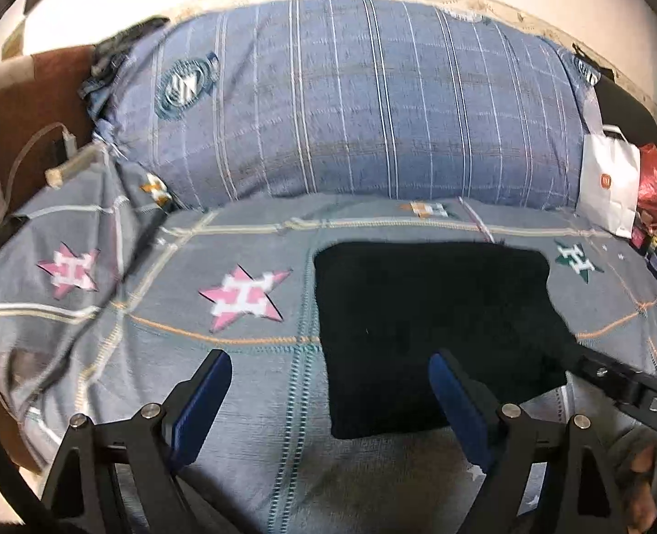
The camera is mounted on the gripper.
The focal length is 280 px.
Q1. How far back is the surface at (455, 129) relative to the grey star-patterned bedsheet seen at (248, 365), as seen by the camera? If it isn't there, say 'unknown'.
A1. about 205 millimeters

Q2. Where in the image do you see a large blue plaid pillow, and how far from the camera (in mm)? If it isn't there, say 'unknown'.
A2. (353, 109), 427 millimeters

